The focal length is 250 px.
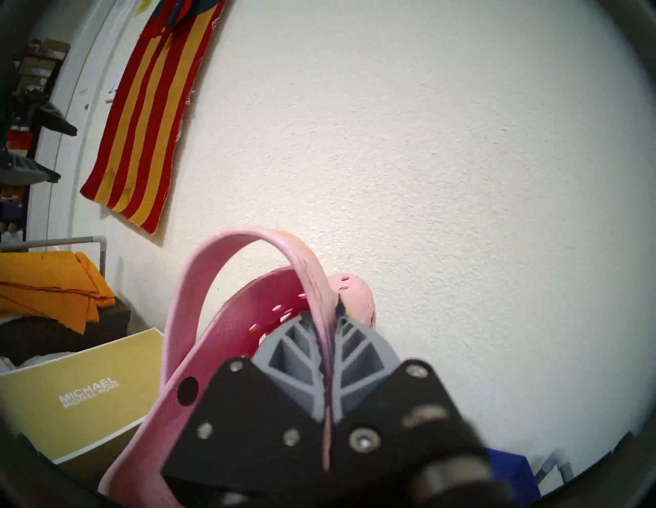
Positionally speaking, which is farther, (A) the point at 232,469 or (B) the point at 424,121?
(B) the point at 424,121

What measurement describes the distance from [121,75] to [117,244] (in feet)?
1.624

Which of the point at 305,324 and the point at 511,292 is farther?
the point at 511,292

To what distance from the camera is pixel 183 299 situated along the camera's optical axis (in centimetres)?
14.5

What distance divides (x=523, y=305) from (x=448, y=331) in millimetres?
85

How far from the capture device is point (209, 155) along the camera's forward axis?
0.407 metres

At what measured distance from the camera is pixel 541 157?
0.225m

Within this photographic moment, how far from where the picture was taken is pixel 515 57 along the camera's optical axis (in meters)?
0.225

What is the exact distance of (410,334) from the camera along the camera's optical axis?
284 millimetres

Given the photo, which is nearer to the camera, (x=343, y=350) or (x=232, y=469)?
(x=232, y=469)

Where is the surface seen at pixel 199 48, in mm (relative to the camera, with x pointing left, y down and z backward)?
(239, -385, -408)

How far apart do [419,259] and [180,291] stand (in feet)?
0.780

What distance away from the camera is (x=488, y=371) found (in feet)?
0.818

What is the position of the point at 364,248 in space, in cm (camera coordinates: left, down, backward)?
(-4.9, -0.1, -30.5)

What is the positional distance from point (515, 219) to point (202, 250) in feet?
0.946

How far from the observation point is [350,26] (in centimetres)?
30.2

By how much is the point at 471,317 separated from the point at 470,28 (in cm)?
34.5

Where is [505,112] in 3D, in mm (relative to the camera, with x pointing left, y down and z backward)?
(-197, -149, -236)

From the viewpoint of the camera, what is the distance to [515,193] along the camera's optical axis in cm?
23.8

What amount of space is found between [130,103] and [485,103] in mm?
732

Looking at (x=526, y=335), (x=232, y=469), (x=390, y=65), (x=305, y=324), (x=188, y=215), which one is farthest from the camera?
(x=188, y=215)

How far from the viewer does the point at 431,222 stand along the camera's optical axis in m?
0.274

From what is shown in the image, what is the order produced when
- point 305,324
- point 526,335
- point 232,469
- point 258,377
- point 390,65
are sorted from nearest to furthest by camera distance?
point 232,469 → point 258,377 → point 305,324 → point 526,335 → point 390,65
